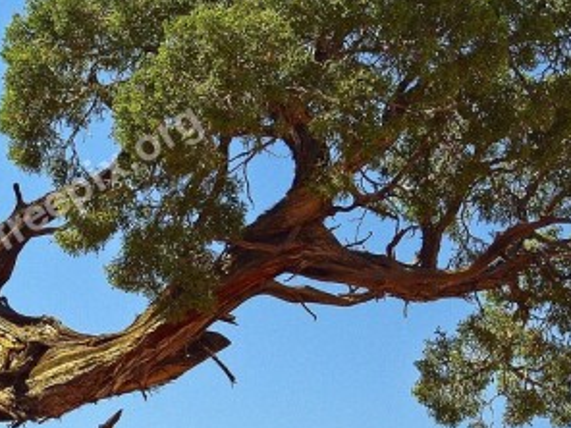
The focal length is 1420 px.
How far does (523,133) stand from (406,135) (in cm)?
137

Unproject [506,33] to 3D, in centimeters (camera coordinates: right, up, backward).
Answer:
(233, 191, -1543)

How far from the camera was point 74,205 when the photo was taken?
15.7 metres

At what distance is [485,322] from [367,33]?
19.0ft

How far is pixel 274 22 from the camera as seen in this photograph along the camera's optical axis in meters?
14.5

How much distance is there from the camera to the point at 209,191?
1533cm

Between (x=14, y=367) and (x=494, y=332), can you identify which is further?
(x=494, y=332)

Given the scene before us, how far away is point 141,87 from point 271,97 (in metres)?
1.34

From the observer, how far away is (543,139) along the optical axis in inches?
646

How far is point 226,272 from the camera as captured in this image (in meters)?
15.4

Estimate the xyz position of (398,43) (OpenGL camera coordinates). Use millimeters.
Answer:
(1157, 1766, -14929)

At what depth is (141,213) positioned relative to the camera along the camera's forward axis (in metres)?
15.2

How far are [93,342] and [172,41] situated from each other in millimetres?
3363

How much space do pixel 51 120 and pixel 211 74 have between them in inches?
153

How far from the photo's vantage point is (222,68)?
14.2 m

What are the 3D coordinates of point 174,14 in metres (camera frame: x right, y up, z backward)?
(-1.28, 2.31, -16.41)

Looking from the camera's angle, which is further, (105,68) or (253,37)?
(105,68)

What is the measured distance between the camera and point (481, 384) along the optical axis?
19.6m

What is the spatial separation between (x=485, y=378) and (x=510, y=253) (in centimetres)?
292

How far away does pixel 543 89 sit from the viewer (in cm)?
1597

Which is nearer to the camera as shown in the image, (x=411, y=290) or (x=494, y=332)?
(x=411, y=290)
